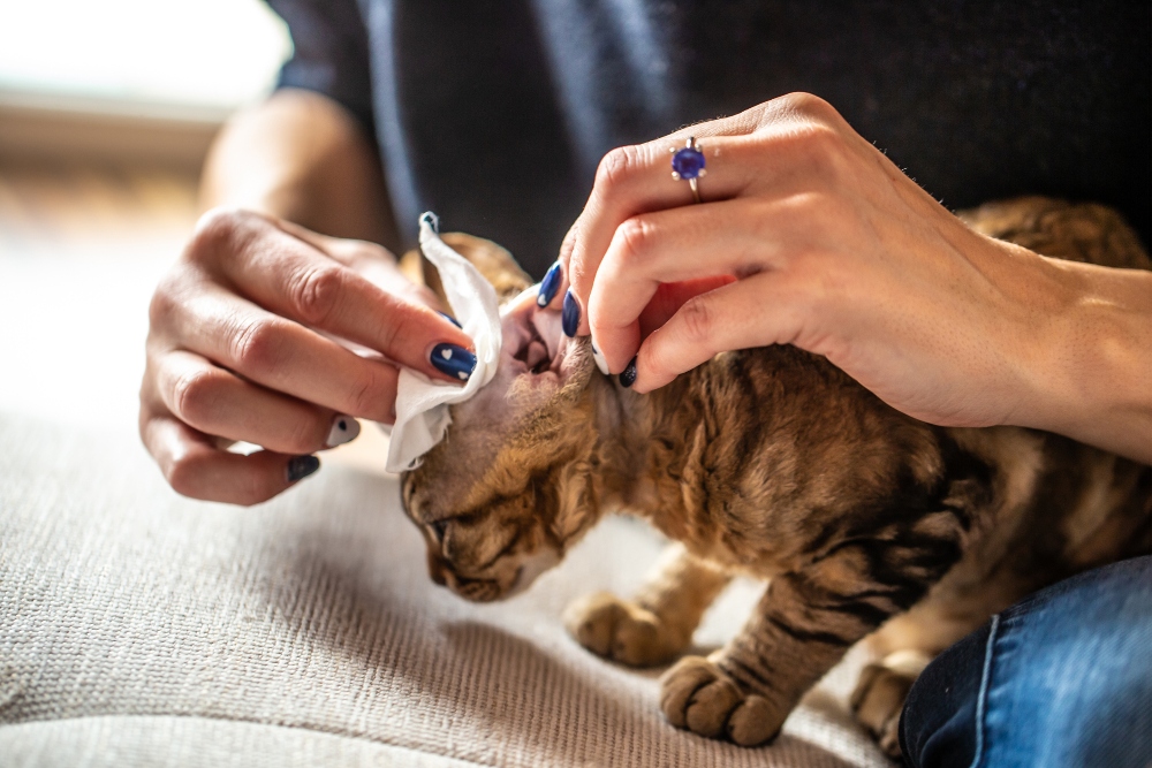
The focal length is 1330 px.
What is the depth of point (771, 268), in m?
0.345
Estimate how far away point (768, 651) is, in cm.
43.3
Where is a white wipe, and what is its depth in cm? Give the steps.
Location: (441, 394)
Opposite edges: (414, 468), (467, 260)
Size in the image = sqrt((467 - 414)^2 + (468 - 260)^2) = 215 px
Physical size ≈ 6.5 cm
Depth = focal length * physical size / size in the image = 1330 * 6.5 / 215 = 40.2 cm
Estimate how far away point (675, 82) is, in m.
0.495
